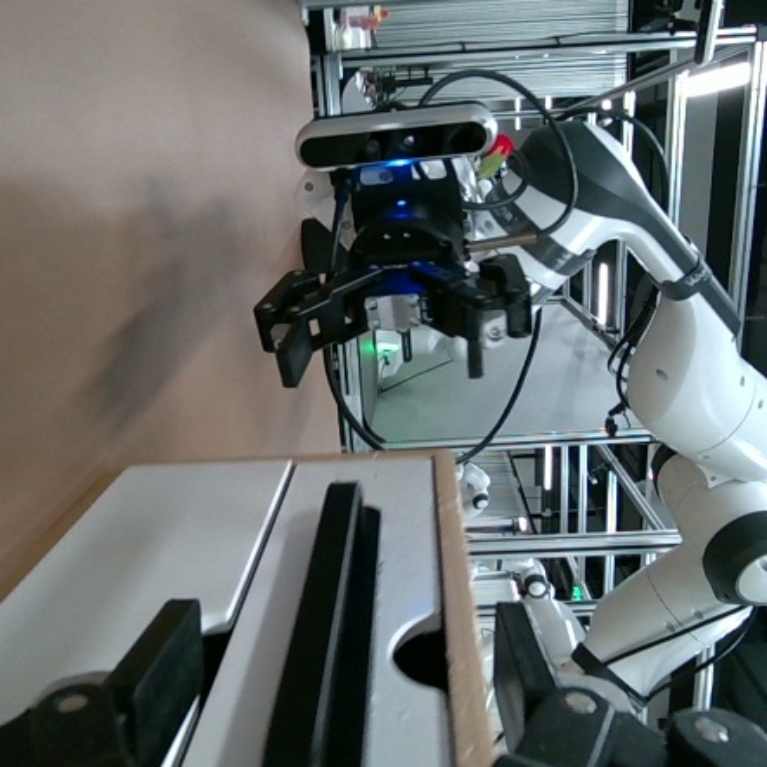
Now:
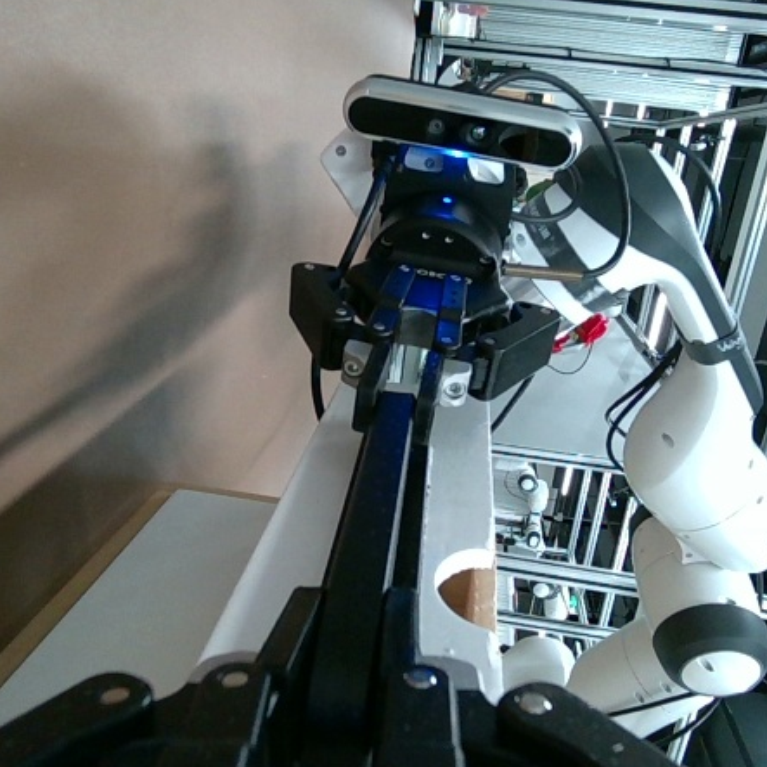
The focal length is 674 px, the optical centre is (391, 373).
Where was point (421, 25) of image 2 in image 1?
[314, 38]
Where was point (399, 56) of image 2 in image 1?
[296, 67]
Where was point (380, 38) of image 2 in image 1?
[274, 53]
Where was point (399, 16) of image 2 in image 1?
[288, 26]
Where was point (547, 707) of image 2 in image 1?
on the gripper
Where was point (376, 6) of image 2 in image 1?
[264, 18]
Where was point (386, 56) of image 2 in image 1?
[285, 70]
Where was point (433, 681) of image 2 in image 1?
on the gripper
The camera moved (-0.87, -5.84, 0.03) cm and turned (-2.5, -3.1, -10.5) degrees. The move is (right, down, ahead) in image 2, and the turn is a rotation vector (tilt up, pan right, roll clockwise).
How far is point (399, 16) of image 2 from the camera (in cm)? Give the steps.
In image 1: (288, 26)
Lens distortion: small
With the camera's turn undone = (288, 26) rotated by (2.5, 3.1, 10.5) degrees = (392, -20)
Disparity in y = -20 − 16 = -36 px
Pixels from centre = -20 − 373 = -393 px
Depth = (focal length × move down − pixels from centre × move ahead) ÷ disparity = (674 × (-5.84) − (-393) × 0.03) ÷ (-36) = (-3936.16 − (-11.79)) ÷ (-36) = -3924.37 ÷ (-36) = 109.0 cm
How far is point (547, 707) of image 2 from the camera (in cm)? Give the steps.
In image 1: it moves with the camera, so can't triangulate
Estimated depth ≈ 10.6 cm
